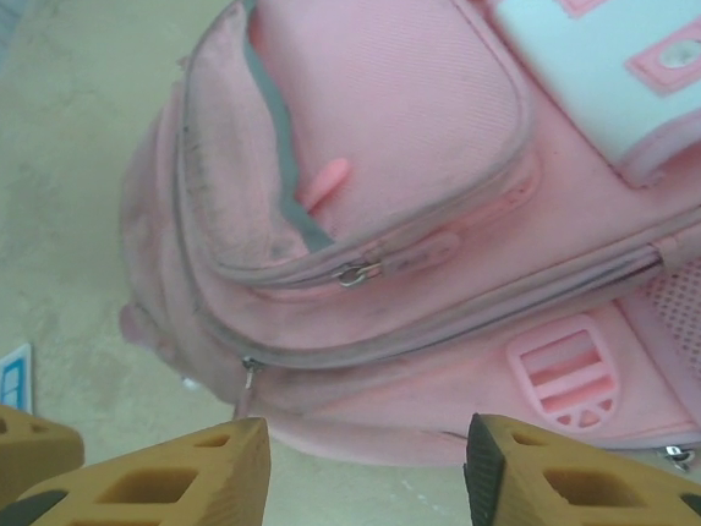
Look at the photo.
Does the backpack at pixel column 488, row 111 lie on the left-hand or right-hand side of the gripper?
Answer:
Right.
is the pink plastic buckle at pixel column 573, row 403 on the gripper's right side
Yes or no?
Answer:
Yes.
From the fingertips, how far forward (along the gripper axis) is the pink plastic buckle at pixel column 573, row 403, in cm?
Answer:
6.3 cm.
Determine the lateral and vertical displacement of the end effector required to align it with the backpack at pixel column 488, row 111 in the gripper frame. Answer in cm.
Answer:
4.5 cm to the right and 4.5 cm up.
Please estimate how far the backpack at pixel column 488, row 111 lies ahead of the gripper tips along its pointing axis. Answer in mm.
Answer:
131 mm.
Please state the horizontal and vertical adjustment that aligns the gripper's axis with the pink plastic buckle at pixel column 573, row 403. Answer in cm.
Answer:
7.0 cm to the right and 4.6 cm down.
